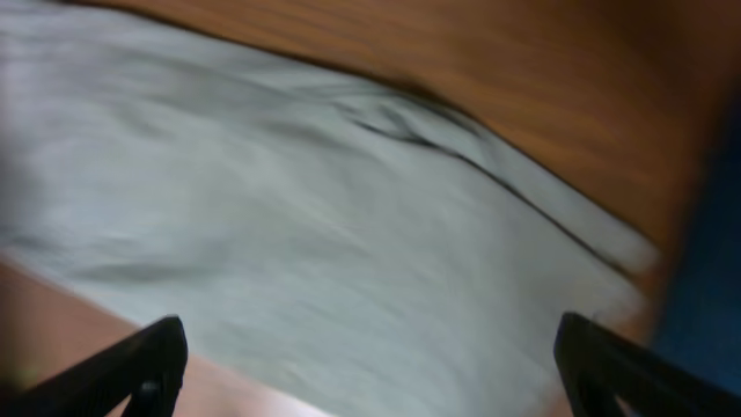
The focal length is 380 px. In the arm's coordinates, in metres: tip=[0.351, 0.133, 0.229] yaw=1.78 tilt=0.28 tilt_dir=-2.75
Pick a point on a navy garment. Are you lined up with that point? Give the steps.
Navy garment: at (698, 335)
Where the gripper would land: (382, 204)
Error right in the picture ≈ 0.285 m
Error up in the picture ≈ -0.114 m
Picture right, in the arm's axes = (cos(yaw), sin(yaw)) = (cos(1.78), sin(1.78)) = (-0.208, 0.978)
Picture up, in the arm's axes = (-sin(yaw), cos(yaw)) = (-0.978, -0.208)
Move = error right × picture right + error up × picture up = 0.285 × (-0.208, 0.978) + (-0.114) × (-0.978, -0.208) = (0.052, 0.302) m
Target = tip + move = (0.351, 0.133) + (0.052, 0.302) = (0.403, 0.435) m
Length of the move = √(0.052² + 0.302²) = 0.306 m
Lined up (within 0.02 m)? 0.306 ≥ 0.02, so no
